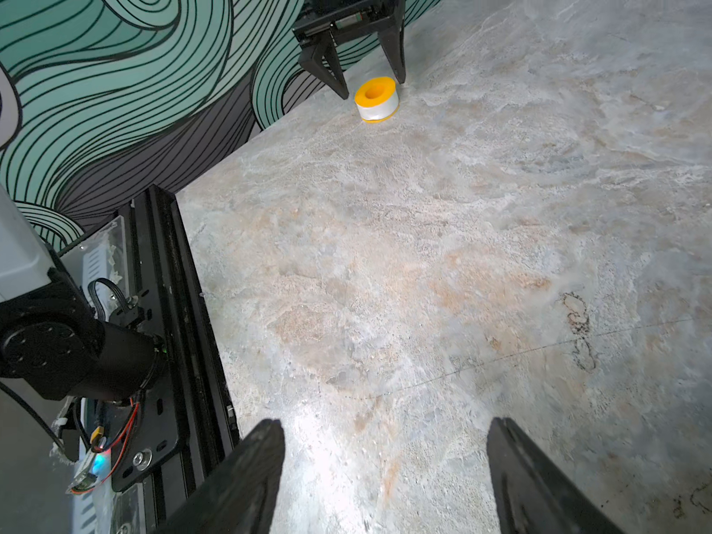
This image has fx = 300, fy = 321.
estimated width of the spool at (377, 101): 2 inches
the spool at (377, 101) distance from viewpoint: 15 inches
